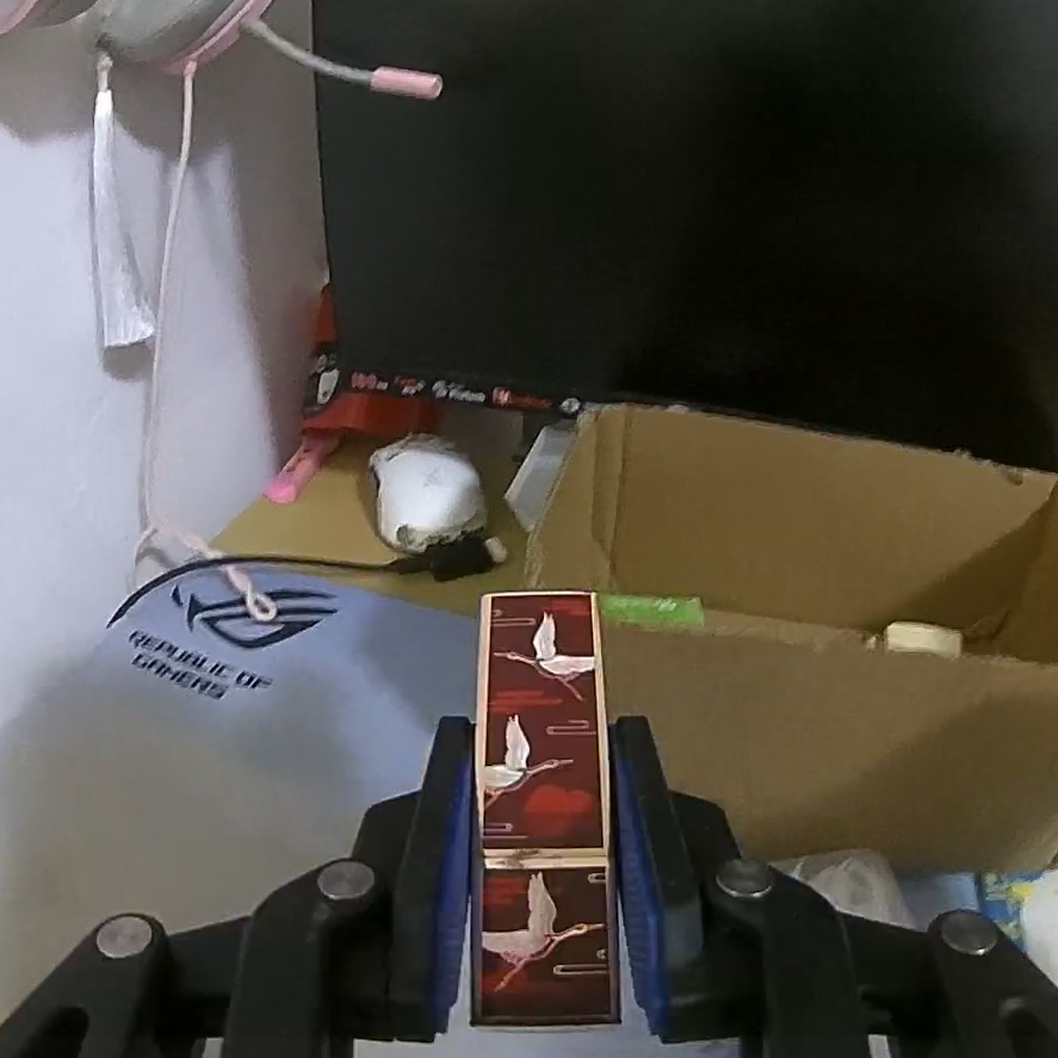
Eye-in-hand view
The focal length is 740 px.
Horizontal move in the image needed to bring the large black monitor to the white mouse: left.
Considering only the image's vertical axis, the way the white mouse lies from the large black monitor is down.
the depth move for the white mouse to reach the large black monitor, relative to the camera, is closer
